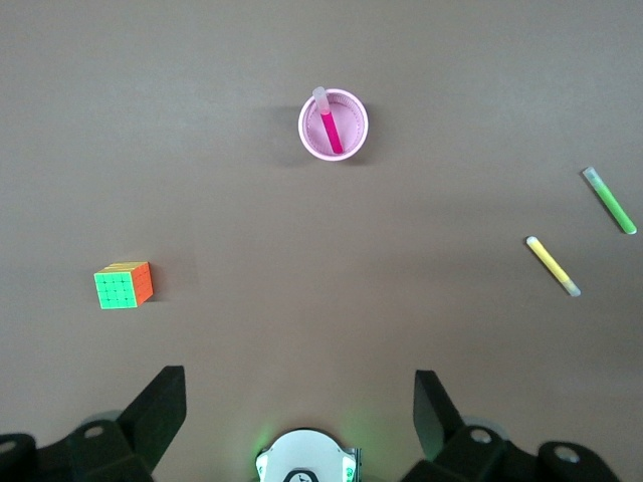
What's the planar correction from the current tool axis to the pink marker at (319, 92)? [mm] Use signs: + is right and down.
+4, -223
Along the approach direction, how far is the pink marker at (319, 92) past the fingertips? [mm]
339
